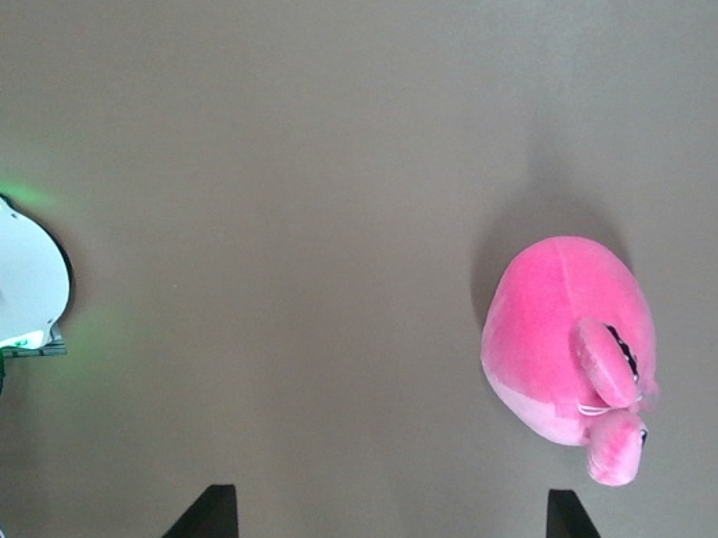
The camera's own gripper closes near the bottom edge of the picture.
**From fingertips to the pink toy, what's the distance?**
0.264 metres

